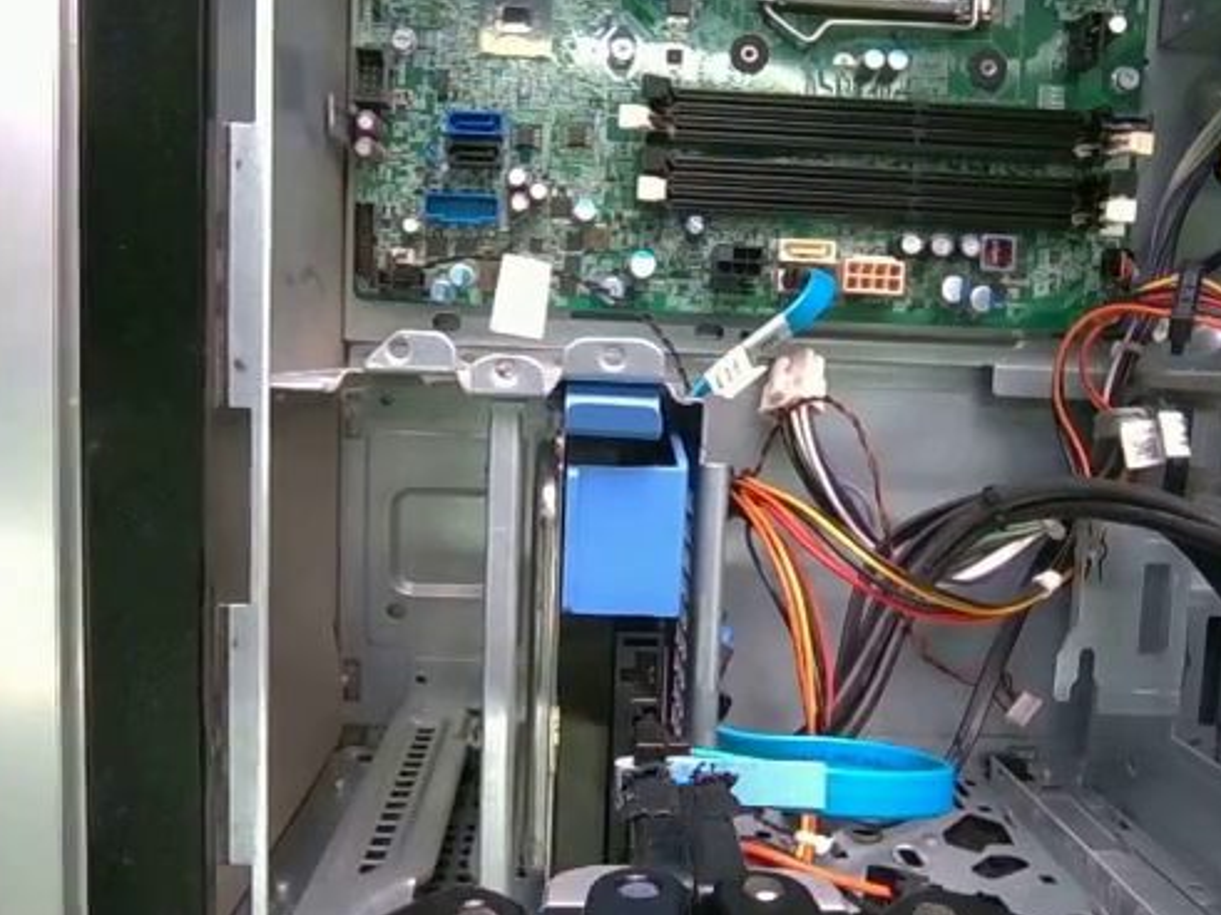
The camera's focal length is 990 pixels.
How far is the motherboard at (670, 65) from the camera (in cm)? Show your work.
Real size ≈ 25.0 cm
Edges: (352, 53), (1144, 83)
Size in pixels = sqrt((1144 - 352)^2 + (83 - 53)^2) = 793 px
Depth = focal length * real size / size in pixels = 990 * 25.0 / 793 = 31.2 cm
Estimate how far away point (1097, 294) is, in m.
0.32
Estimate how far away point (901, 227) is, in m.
0.31
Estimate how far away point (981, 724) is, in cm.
31.7
